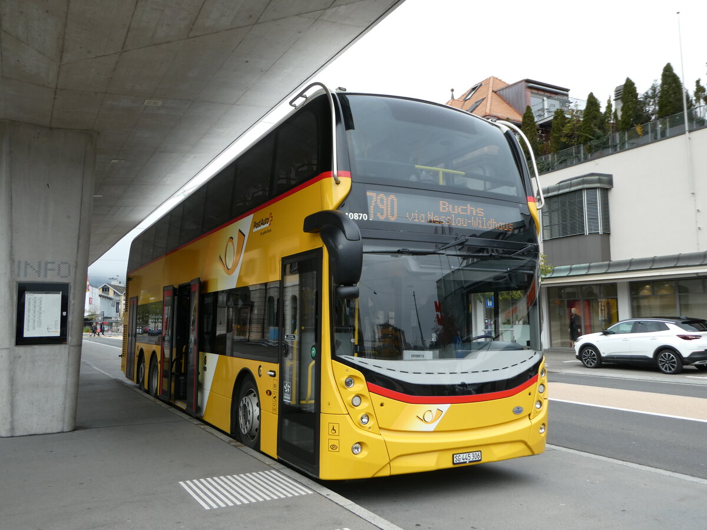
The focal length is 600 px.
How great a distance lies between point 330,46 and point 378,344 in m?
4.82

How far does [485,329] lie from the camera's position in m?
6.32

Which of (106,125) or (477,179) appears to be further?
(106,125)

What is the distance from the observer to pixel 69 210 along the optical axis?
10.2 metres

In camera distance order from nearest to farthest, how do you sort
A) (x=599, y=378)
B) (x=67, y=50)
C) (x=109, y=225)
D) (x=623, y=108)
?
(x=67, y=50), (x=599, y=378), (x=109, y=225), (x=623, y=108)

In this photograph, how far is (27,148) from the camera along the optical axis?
998 cm

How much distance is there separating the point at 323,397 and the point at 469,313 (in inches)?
67.9

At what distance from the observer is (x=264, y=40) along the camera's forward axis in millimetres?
8133

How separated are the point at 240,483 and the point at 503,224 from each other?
13.1 ft

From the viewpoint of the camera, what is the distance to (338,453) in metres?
5.65

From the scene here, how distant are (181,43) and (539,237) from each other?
5.18m

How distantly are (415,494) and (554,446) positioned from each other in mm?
3389

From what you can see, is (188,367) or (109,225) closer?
(188,367)

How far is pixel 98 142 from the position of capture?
11766mm

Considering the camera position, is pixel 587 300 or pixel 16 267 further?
pixel 587 300

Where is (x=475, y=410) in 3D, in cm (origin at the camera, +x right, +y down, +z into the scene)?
(122, 145, 602)

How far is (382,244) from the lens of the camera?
6.00 m

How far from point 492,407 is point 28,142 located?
856 centimetres

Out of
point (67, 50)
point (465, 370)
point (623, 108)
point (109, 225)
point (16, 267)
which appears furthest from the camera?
point (623, 108)

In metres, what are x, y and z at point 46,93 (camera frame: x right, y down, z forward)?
(-4.56, -2.54, 8.98)

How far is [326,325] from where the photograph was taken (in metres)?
5.90

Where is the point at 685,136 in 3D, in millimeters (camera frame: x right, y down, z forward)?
(12818, -4947, 23328)

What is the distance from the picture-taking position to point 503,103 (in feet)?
172
